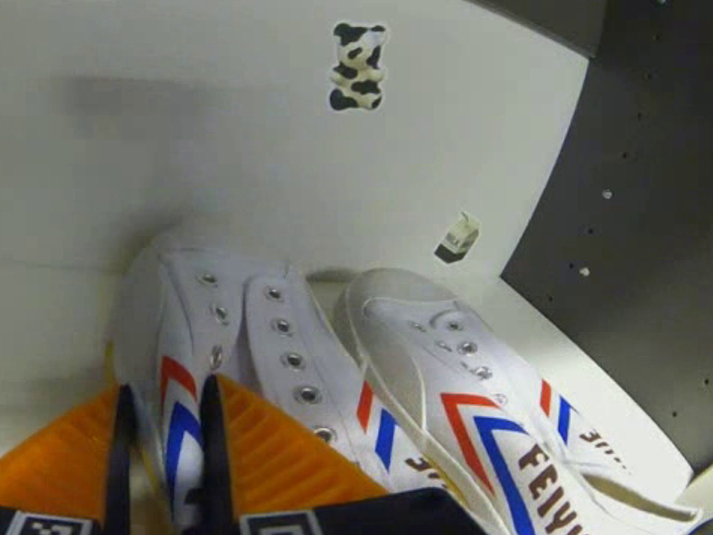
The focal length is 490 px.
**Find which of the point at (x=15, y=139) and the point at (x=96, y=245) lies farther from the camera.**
Probably the point at (x=96, y=245).

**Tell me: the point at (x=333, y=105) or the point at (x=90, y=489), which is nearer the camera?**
Looks like the point at (x=90, y=489).

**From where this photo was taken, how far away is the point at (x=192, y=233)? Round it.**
The camera is 24 cm from the point at (x=192, y=233).

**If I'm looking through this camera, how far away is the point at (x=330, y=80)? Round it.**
I'd estimate 23 cm.

